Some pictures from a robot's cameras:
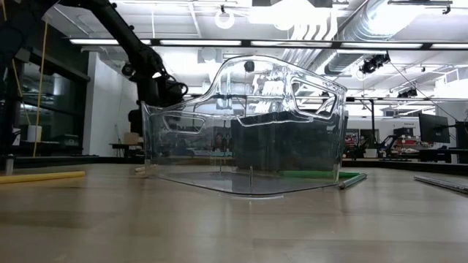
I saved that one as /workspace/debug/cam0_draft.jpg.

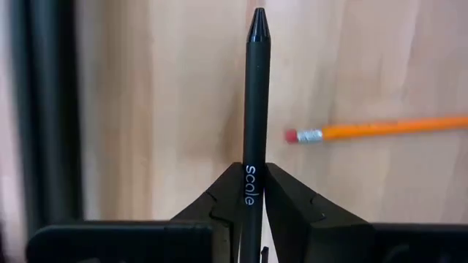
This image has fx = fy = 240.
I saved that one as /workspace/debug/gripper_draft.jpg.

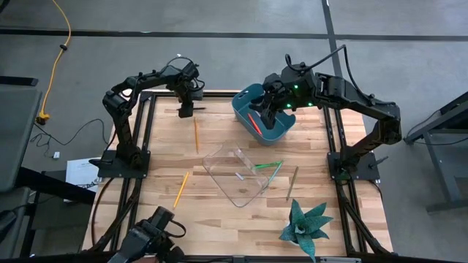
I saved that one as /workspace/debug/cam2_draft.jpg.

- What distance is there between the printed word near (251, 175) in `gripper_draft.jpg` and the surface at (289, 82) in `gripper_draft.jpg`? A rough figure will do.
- about 6 centimeters
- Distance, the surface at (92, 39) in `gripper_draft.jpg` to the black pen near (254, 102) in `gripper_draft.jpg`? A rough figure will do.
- about 9 centimeters
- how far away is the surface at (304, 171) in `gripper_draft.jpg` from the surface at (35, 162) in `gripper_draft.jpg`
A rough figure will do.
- about 15 centimeters
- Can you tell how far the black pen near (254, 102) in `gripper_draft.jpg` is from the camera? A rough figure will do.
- about 9 centimeters
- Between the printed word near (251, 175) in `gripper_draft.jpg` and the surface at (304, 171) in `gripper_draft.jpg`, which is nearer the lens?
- the printed word near (251, 175) in `gripper_draft.jpg`
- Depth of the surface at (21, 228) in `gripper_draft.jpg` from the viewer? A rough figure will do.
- about 13 centimeters
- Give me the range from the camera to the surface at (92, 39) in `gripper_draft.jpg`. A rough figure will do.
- about 12 centimeters
